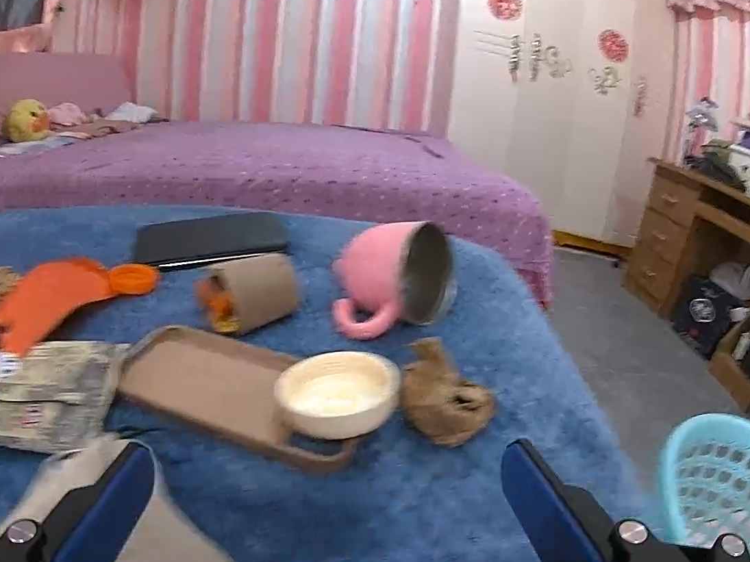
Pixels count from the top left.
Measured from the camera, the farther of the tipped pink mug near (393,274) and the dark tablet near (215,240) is the dark tablet.
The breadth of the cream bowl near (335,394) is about 62 mm.
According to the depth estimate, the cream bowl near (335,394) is 210 mm from the camera.
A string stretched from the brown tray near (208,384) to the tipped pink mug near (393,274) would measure 138 mm.
